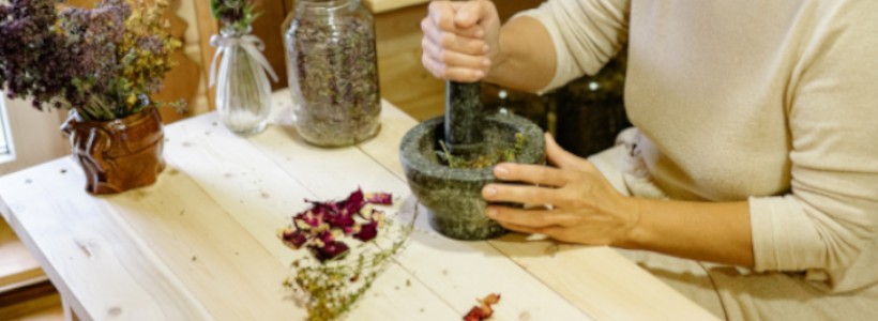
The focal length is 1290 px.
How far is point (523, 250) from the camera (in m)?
1.423
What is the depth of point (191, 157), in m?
1.634
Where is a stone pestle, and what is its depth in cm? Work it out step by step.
Position in the image: (464, 118)
Endpoints: (463, 82), (464, 154)
Apparent size = √((464 - 463)² + (154 - 82)²) = 72 px
Physical size ≈ 8.1 cm
Distance from the camera = focal length · physical size / apparent size = 1290 · 8.1 / 72 = 145.1 cm
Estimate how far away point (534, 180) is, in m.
1.392
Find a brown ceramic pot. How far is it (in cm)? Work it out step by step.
Position in the image: (118, 150)
Endpoints: (73, 150), (161, 150)
Apparent size = 161 - 73 = 88 px
Physical size ≈ 10.3 cm
Distance from the camera = focal length · physical size / apparent size = 1290 · 10.3 / 88 = 151.0 cm
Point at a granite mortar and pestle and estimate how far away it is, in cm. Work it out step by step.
Position in the image: (464, 142)
Endpoints: (439, 232), (480, 85)
Apparent size = √((480 - 439)² + (232 - 85)²) = 153 px
Physical size ≈ 17.1 cm
Distance from the camera = focal length · physical size / apparent size = 1290 · 17.1 / 153 = 144.2 cm
